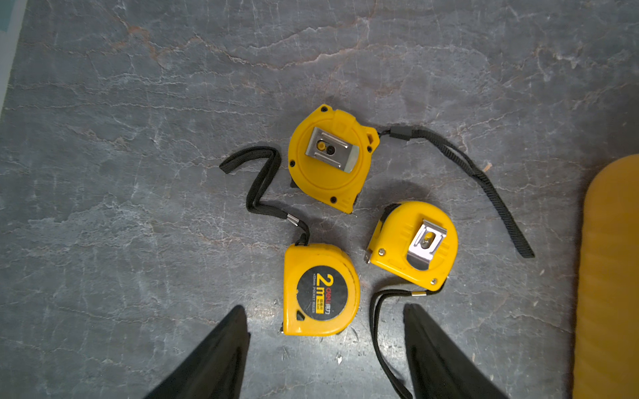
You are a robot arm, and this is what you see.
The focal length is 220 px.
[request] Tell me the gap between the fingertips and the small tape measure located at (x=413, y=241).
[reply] 9.2 cm
